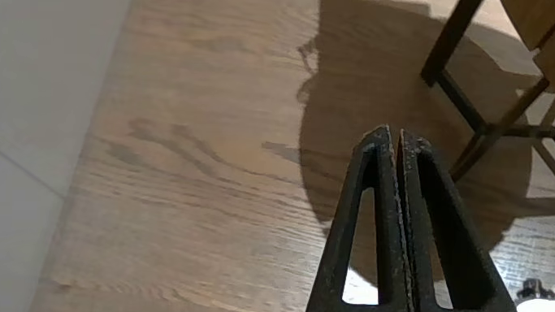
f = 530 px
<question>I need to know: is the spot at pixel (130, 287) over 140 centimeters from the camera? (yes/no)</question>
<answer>No.</answer>
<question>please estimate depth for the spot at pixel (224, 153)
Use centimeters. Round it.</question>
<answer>92 centimeters.</answer>
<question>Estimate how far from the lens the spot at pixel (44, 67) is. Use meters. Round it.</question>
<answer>0.75 meters.</answer>
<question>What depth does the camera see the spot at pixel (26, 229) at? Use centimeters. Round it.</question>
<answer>78 centimeters.</answer>
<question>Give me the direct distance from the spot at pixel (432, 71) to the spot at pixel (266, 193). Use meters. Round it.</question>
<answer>0.37 meters.</answer>
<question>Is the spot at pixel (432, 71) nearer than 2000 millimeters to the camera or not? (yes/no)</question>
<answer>Yes.</answer>
